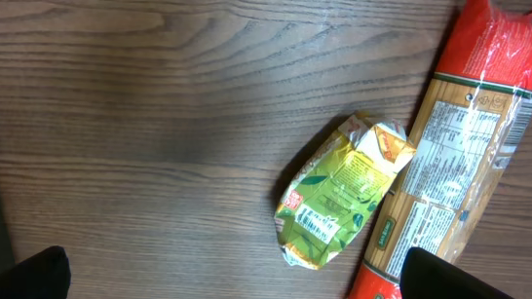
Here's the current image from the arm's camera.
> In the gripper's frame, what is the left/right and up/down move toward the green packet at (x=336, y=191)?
8.3 cm right, 6.3 cm down.
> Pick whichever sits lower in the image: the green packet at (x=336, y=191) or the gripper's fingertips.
The gripper's fingertips.
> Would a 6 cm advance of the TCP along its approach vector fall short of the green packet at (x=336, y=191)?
Yes.
